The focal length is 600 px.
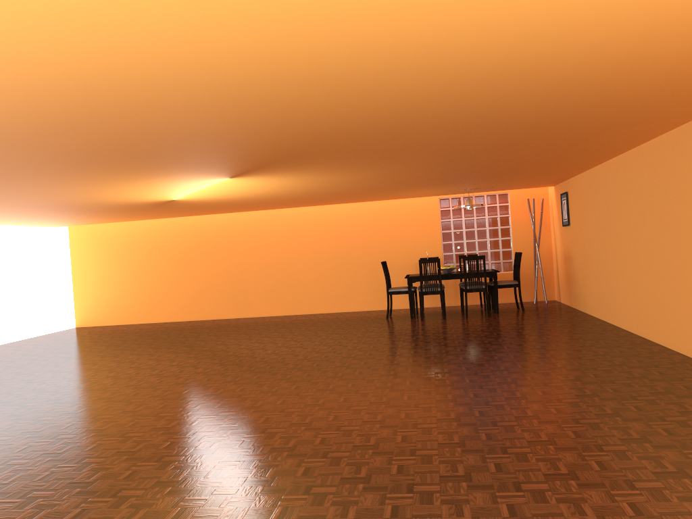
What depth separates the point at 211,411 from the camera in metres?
3.89

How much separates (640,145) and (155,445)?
456cm

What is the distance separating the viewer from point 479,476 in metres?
2.49

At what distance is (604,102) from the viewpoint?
11.2 ft

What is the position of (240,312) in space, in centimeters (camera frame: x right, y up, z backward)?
(-175, -88, -993)

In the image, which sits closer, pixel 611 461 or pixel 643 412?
pixel 611 461

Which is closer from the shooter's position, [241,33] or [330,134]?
[241,33]

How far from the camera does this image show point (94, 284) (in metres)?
10.3

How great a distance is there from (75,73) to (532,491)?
2361 mm

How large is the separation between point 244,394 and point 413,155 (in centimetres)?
229

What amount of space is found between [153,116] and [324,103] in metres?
0.86

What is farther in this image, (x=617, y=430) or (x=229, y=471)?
(x=617, y=430)

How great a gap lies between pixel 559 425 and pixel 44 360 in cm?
573

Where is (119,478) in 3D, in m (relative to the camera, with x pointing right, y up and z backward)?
(-1.05, -1.01, -2.77)

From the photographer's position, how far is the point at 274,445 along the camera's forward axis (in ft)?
10.2

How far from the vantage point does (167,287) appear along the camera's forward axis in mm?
10097

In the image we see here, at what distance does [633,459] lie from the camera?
2.55 meters

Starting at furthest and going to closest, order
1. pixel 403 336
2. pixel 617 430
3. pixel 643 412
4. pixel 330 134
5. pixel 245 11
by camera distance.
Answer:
pixel 403 336 → pixel 330 134 → pixel 643 412 → pixel 617 430 → pixel 245 11

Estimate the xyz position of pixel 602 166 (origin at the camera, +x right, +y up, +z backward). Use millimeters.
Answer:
(2720, 986, -6357)

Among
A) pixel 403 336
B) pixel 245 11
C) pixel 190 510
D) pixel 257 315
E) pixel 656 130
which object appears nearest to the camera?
pixel 245 11

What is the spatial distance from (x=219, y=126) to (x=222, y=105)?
455mm

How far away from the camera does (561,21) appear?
208cm

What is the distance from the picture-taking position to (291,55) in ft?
7.32
